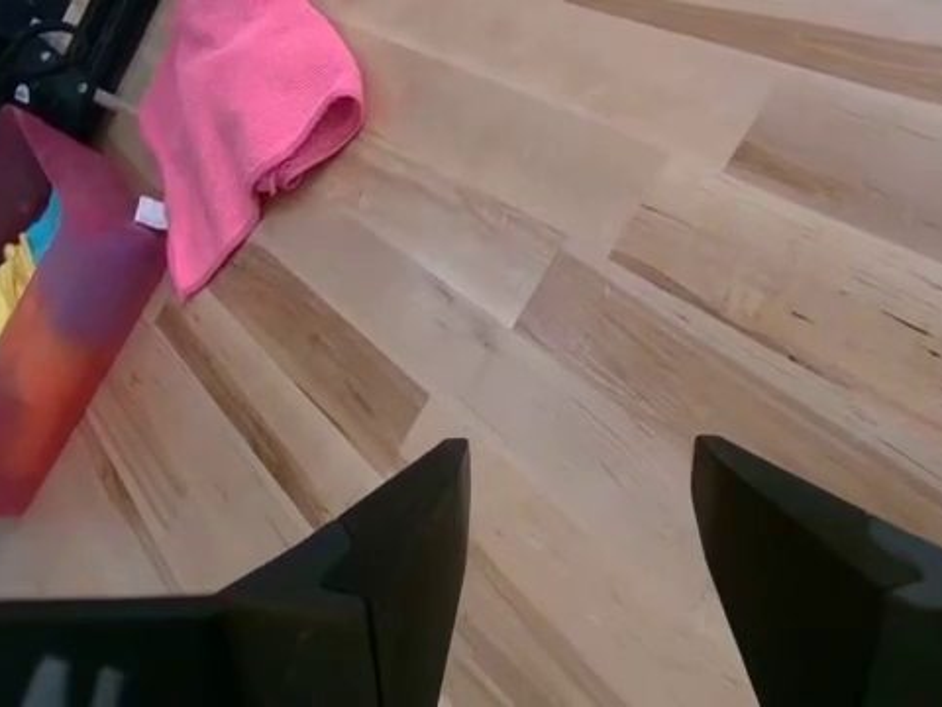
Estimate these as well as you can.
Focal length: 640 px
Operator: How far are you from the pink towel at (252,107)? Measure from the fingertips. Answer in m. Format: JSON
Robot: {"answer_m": 0.333}
